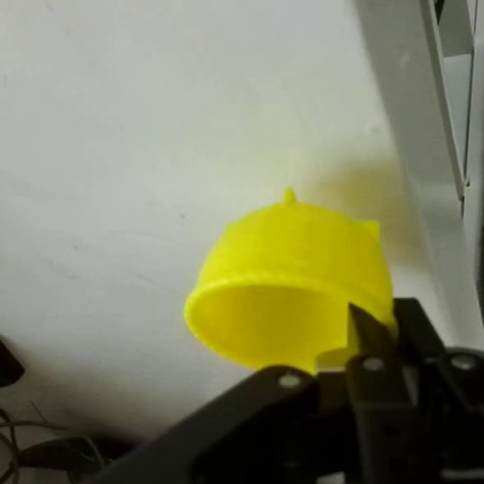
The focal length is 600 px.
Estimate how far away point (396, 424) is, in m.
0.099
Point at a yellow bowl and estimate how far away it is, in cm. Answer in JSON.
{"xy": [295, 265], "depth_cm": 13.9}
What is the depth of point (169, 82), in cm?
15.9
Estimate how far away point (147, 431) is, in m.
0.456
